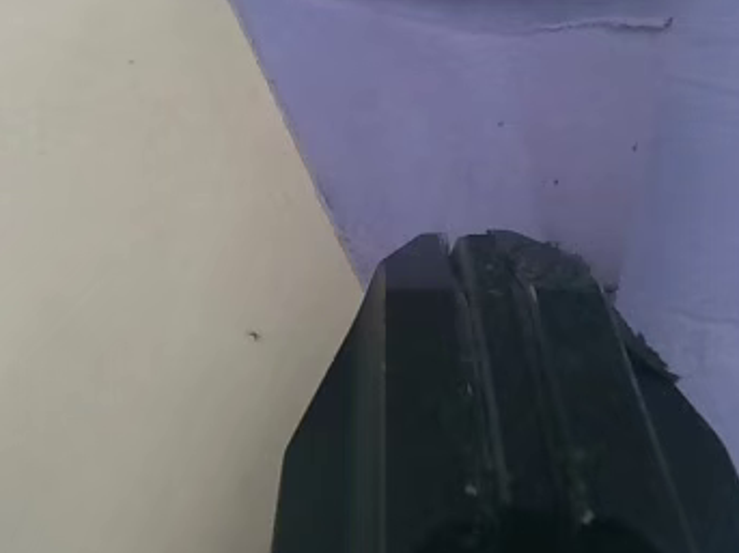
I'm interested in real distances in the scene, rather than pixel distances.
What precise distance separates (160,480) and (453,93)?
0.055m

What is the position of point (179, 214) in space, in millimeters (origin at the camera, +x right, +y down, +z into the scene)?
(-23, -8, 106)

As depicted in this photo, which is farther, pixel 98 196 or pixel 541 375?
pixel 98 196

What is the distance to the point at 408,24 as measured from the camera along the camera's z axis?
0.349 feet

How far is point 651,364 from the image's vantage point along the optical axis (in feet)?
0.227

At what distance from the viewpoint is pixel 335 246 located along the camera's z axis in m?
0.101

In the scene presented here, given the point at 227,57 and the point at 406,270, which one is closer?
the point at 406,270

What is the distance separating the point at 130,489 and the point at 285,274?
28 millimetres

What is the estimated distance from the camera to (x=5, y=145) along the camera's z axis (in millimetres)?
109

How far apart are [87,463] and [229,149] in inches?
1.62

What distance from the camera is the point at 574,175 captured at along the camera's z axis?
0.321 ft

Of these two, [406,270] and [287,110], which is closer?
[406,270]

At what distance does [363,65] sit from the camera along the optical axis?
106 mm

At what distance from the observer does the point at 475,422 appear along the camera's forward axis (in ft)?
0.203

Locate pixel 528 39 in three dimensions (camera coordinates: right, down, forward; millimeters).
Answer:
(20, -30, 104)

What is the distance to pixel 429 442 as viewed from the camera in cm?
6.1

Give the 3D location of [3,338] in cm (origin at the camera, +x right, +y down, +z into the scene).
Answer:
(-4.1, 0.7, 9.7)

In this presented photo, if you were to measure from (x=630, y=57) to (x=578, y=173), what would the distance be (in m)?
0.018

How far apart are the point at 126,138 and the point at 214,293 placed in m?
0.024

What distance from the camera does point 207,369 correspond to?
3.84 inches

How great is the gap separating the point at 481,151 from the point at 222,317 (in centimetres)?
3.6
